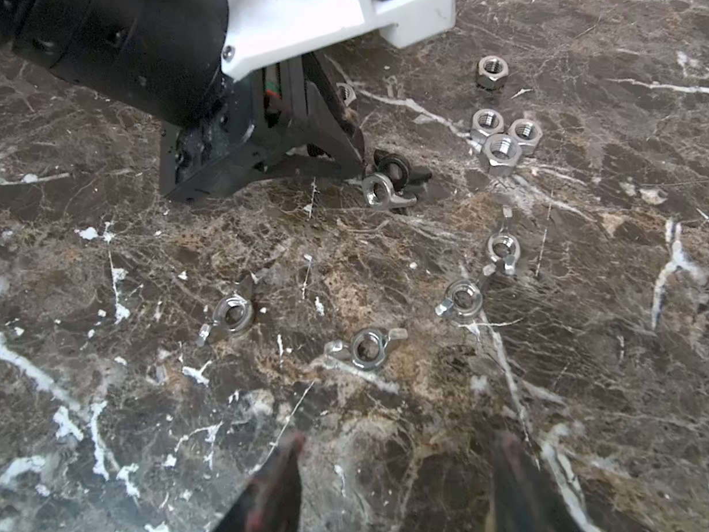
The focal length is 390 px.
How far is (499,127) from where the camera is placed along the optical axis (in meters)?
0.243

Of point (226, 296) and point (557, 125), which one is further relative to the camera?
point (557, 125)

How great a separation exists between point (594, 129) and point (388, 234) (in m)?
0.163

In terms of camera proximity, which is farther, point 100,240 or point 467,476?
point 100,240

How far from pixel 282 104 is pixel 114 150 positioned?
177mm

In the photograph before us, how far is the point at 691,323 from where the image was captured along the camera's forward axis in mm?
193

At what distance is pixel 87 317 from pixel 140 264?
0.116 feet

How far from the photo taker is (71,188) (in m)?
0.264

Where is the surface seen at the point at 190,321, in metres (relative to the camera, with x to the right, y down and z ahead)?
(-0.086, 0.027, 0.222)

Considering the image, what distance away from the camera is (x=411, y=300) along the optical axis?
0.214 m

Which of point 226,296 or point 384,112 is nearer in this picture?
point 226,296

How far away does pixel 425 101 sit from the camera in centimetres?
27.1

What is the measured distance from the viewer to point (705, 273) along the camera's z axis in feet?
0.665

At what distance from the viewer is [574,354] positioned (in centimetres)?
19.4

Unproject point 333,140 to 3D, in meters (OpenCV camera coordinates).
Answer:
(-0.009, -0.058, 0.190)

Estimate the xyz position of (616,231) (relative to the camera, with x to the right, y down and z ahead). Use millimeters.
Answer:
(158, -19, 218)

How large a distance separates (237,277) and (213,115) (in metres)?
0.093

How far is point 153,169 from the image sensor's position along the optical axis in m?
0.265

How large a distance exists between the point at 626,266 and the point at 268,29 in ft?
0.708

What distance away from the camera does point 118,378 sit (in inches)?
8.41

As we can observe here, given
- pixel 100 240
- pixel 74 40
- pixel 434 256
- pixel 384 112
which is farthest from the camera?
pixel 384 112

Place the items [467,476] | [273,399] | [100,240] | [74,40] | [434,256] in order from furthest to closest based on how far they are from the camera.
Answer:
[100,240], [434,256], [273,399], [467,476], [74,40]

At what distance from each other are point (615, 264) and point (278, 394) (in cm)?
19.7
